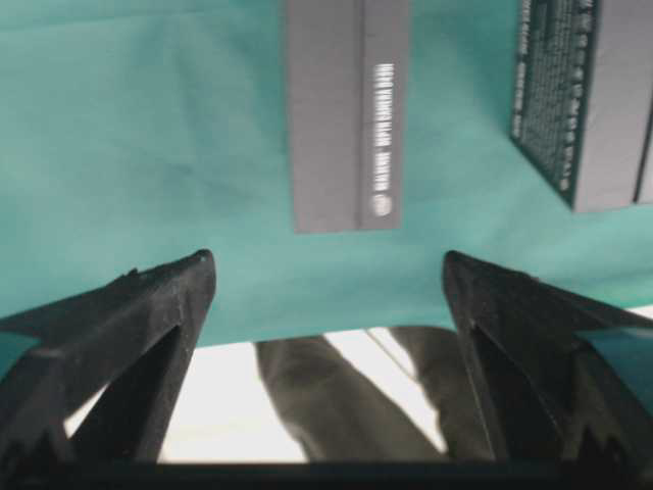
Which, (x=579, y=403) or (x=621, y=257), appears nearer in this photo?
(x=579, y=403)

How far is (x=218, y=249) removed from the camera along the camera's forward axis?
416 millimetres

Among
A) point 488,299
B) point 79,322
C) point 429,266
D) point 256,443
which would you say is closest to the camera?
point 79,322

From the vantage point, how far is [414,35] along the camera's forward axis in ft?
1.17

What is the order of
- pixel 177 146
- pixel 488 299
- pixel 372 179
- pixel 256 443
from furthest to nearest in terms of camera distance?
pixel 256 443 → pixel 177 146 → pixel 372 179 → pixel 488 299

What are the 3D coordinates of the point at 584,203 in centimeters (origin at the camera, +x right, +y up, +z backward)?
(13.6, 1.9, -33.0)

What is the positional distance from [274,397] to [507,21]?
76.2 cm

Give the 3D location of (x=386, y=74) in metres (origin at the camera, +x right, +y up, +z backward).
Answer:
(0.030, 0.071, -0.277)

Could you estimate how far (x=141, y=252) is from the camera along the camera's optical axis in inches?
16.18

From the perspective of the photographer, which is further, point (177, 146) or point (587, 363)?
point (177, 146)

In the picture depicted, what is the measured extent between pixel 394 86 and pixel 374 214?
0.06 metres

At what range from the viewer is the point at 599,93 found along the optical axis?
0.976ft

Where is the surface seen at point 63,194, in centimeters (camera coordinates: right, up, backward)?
(-14.9, 2.7, -38.4)

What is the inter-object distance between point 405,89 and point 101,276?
24.0 cm

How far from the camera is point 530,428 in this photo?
0.410ft

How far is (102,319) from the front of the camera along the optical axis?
0.360 feet

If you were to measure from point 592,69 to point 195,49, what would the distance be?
0.20m

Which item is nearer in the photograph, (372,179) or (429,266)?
(372,179)

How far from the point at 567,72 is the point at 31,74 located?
0.902 feet

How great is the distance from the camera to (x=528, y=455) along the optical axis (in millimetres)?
121

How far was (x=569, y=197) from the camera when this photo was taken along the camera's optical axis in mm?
333

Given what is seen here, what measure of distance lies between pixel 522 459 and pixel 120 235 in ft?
1.07

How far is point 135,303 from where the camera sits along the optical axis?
0.12 meters
